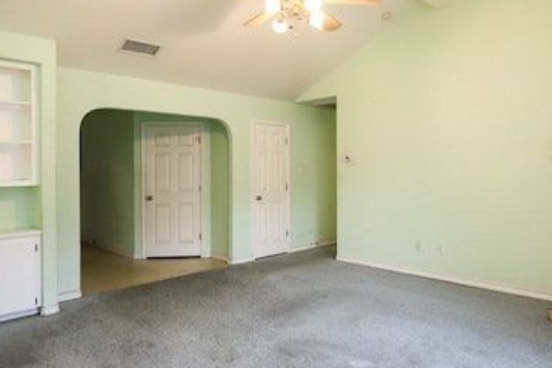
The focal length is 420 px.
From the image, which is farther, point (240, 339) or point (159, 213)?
point (159, 213)

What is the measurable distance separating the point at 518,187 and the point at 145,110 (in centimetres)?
427

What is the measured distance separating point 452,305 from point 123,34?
4.06 metres

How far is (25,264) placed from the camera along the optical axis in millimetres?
4245

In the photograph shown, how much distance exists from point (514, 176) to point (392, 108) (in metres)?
1.77

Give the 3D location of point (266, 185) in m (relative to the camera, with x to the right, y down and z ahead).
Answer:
(-0.08, 0.01, 6.33)

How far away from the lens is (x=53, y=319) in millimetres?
4212

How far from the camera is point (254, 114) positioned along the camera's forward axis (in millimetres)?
6125

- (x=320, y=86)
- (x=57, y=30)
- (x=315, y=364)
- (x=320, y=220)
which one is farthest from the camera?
(x=320, y=220)

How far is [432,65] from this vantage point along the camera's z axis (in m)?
4.63

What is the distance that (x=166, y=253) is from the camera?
6786mm

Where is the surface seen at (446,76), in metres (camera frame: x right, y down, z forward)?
(1.99, -1.25, 4.50)

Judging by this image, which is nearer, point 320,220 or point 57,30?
point 57,30

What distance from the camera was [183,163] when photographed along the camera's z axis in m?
6.68

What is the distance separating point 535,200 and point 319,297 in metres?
2.41

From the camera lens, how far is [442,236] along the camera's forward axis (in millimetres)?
4640

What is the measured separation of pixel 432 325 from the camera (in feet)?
11.1

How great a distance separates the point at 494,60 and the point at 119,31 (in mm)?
3747

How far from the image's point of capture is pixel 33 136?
428 centimetres

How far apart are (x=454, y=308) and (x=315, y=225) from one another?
348cm

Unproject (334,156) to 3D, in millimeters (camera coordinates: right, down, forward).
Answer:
(1073, -497, 7273)

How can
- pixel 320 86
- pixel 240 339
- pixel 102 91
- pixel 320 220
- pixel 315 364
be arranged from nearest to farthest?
pixel 315 364, pixel 240 339, pixel 102 91, pixel 320 86, pixel 320 220

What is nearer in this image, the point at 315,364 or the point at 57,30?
the point at 315,364
